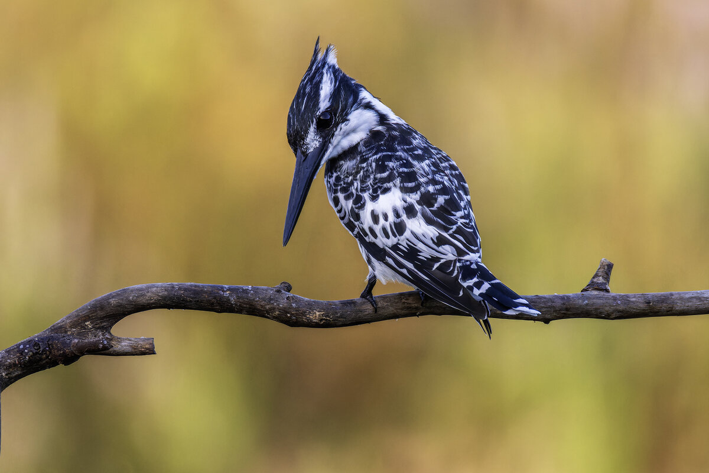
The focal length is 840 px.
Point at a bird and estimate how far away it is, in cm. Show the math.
Pixel: (389, 194)
Endpoints: (300, 84), (491, 333)
Span in the image = √((491 − 300)² + (333 − 84)²) = 314 px
Physical span ≈ 17.5 cm
Distance = focal length × physical span / span in the image = 840 × 17.5 / 314 = 46.8 cm
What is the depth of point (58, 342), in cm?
40.8
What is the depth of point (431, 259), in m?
0.45
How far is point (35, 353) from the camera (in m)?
0.41
